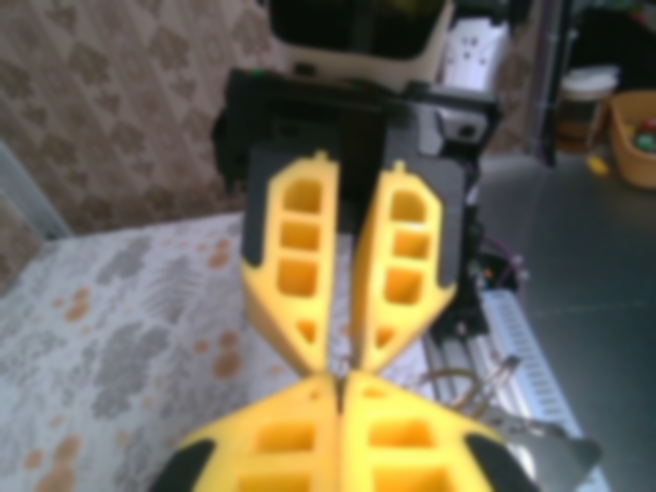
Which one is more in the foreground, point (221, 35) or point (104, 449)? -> point (104, 449)
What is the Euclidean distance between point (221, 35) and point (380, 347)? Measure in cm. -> 66.7
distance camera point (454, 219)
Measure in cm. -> 11.9
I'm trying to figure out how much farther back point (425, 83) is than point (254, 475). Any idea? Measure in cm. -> 8.1
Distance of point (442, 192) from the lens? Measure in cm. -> 12.1
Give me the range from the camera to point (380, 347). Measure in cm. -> 10.9
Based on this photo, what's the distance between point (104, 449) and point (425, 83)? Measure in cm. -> 52.8
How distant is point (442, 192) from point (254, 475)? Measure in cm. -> 9.2
